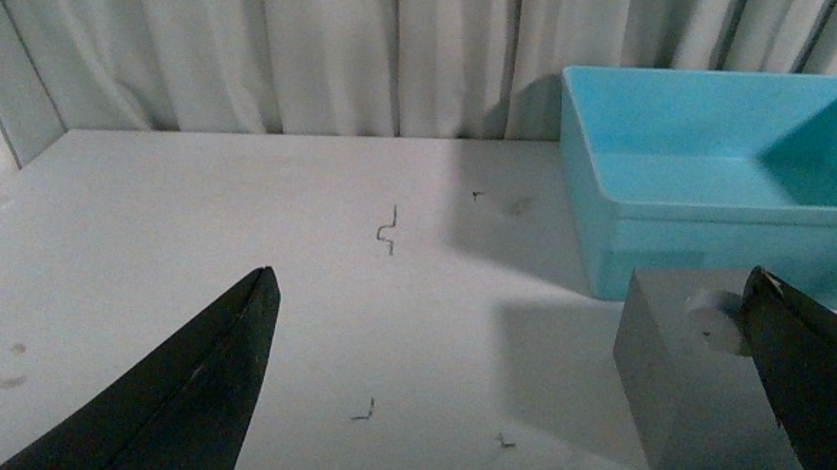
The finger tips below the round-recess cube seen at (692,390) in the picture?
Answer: No.
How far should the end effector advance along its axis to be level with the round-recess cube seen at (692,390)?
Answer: About 11.0 centimeters.
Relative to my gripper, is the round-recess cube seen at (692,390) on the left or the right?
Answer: Right.
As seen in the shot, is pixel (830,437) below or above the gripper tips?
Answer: Below.
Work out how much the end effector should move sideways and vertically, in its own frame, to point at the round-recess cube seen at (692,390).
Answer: Right by 11.5 centimeters, down by 17.7 centimeters.
